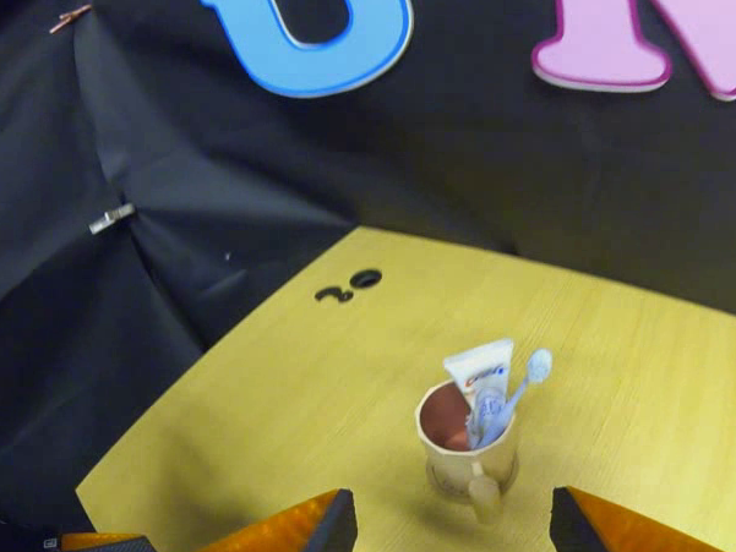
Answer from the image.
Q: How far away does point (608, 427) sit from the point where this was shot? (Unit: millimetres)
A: About 301 millimetres.
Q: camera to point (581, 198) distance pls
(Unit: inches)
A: It's roughly 15.1 inches from the lens.
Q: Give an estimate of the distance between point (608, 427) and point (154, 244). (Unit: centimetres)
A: Estimated: 96.9 centimetres.
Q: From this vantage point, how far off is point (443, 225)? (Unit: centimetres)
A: I'd say 60.7 centimetres.
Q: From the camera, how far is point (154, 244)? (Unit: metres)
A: Roughly 0.857 metres.
